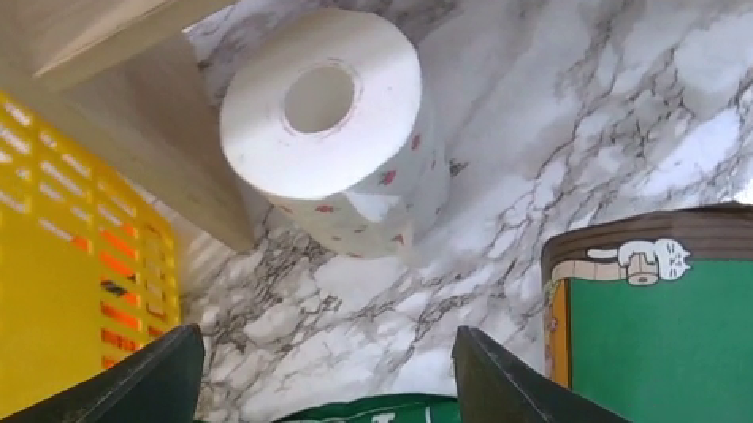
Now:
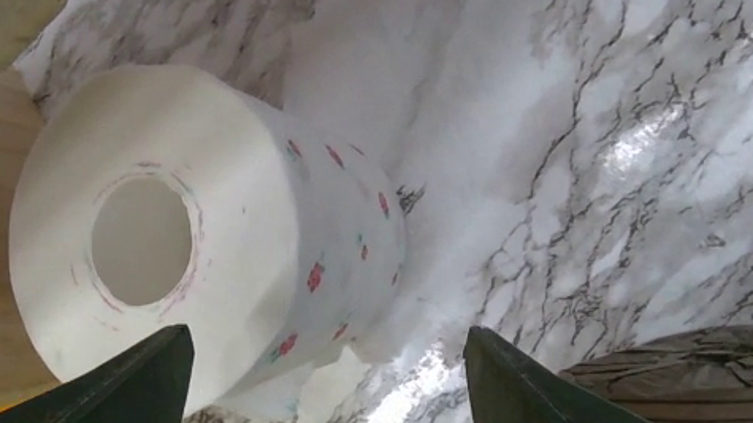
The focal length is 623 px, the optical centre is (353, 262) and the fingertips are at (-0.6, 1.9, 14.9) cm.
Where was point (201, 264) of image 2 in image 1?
[355, 114]
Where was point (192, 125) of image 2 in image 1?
[368, 43]
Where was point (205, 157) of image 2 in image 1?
[372, 60]
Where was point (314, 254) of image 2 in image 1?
[418, 129]
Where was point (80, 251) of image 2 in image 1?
[277, 100]
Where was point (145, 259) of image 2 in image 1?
[317, 110]
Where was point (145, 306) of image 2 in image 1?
[311, 134]
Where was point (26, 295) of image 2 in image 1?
[229, 121]
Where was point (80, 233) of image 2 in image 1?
[279, 91]
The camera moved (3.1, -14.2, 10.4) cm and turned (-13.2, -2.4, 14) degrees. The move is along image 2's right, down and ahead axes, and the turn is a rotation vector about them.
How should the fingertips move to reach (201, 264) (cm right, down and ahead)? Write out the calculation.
In image 1: (355, 114)
Lens distortion: small
With the camera's turn undone = (355, 114) rotated by (13.2, 2.4, -14) degrees = (325, -47)
Parallax in y = -47 - 264 = -311 px
Pixels from centre = -47 - 262 = -309 px
Depth = (focal length * move down - pixels from centre * move ahead) / parallax = (623 * (-14.2) - (-309) * 10.4) / (-311) = (-8846.6 - (-3213.6)) / (-311) = -5633 / (-311) = 18.1 cm
Right of the camera = (x - centre x) * depth / focal length = (201 - 353) * 18.1 / 623 = -4.4 cm
Down from the camera = (y - centre y) * depth / focal length = (264 - 262) * 18.1 / 623 = 0.1 cm
From the fingertips = (right, down, depth) - fingertips = (-4.4, 0.1, 18.1) - (-0.6, 1.9, 14.9) = (-3.8, -1.8, 3.2) cm
Between the fingers? no
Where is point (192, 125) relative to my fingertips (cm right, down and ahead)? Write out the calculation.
In image 1: (368, 43)
Lens distortion: small
With the camera's turn undone = (368, 43) rotated by (13.2, 2.4, -14) degrees = (319, -134)
Parallax in y = -134 - 125 = -259 px
Pixels from centre = -134 - 262 = -396 px
Depth = (focal length * move down - pixels from centre * move ahead) / parallax = (623 * (-14.2) - (-396) * 10.4) / (-259) = (-8846.6 - (-4118.4)) / (-259) = -4728.2 / (-259) = 18.3 cm
Right of the camera = (x - centre x) * depth / focal length = (192 - 353) * 18.3 / 623 = -4.7 cm
Down from the camera = (y - centre y) * depth / focal length = (125 - 262) * 18.3 / 623 = -4.0 cm
From the fingertips = (right, down, depth) - fingertips = (-4.7, -4.0, 18.3) - (-0.6, 1.9, 14.9) = (-4.1, -5.9, 3.4) cm
Between the fingers? no
